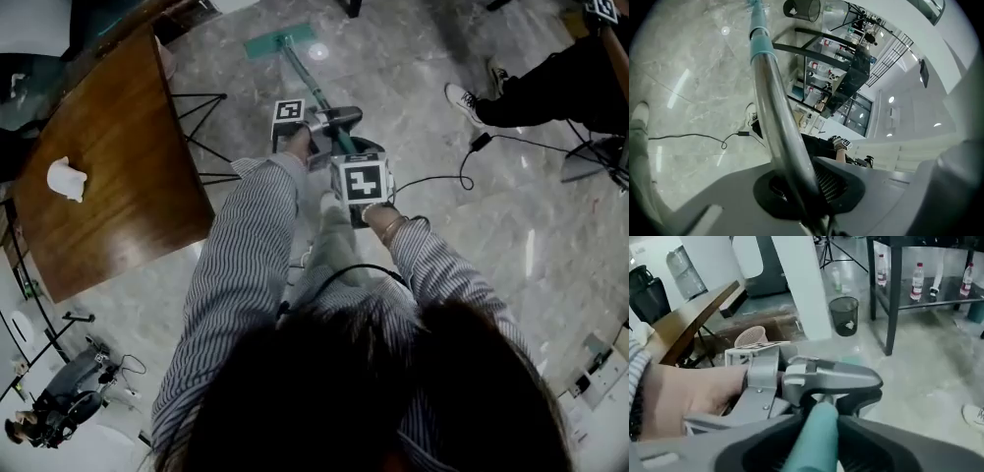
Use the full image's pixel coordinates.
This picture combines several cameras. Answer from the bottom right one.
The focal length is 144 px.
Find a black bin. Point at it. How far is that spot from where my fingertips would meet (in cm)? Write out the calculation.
Where the fingertips would meet: pixel (811, 411), depth ~ 10.7 cm
Black bin: pixel (843, 314), depth ~ 110.1 cm
Ahead = object depth - fingertip depth = 110.1 - 10.7 = 99.4 cm
Right of the fingertips ~ 19.1 cm
Down from the fingertips ~ -28.2 cm
Straight-line distance = sqrt(ahead**2 + right**2 + down**2) = sqrt(99.4**2 + 19.1**2 + (-28.2)**2) = 105.1 cm
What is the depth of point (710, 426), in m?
0.086
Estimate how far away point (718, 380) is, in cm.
12.0
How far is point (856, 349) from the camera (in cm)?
112.5
